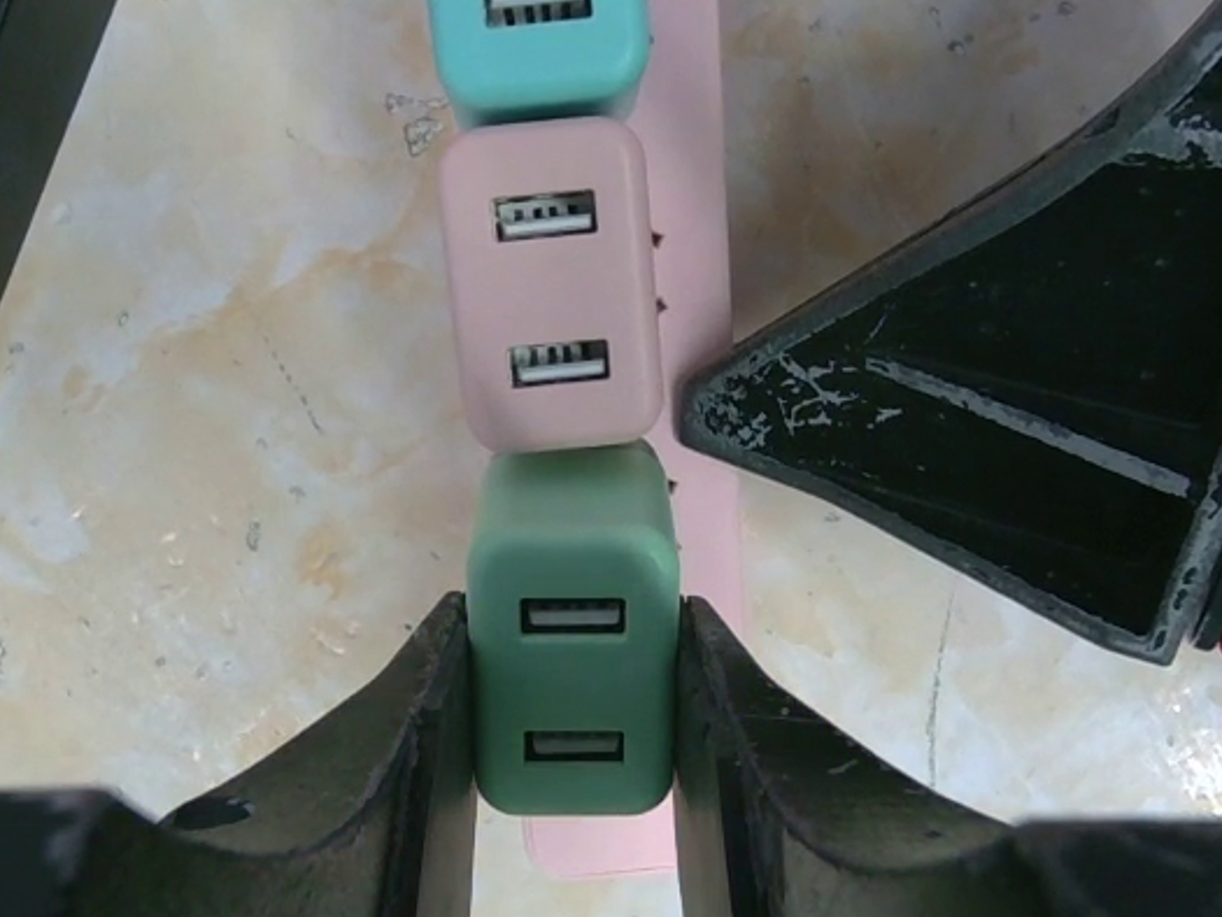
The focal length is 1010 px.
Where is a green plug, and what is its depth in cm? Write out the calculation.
Location: (573, 713)
Edges: (572, 450), (572, 813)
Size in the image = 813 − 450 = 363 px
Real size ≈ 4.6 cm
Distance from the camera = focal length × real size / size in the image = 1010 × 4.6 / 363 = 12.8 cm
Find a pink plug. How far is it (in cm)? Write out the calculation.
Location: (550, 282)
Edges: (539, 124), (563, 446)
Size in the image = √((563 − 539)² + (446 − 124)²) = 323 px
Real size ≈ 3.9 cm
Distance from the camera = focal length × real size / size in the image = 1010 × 3.9 / 323 = 12.2 cm
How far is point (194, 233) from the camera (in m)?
0.191
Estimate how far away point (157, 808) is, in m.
0.218
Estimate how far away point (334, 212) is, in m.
0.191
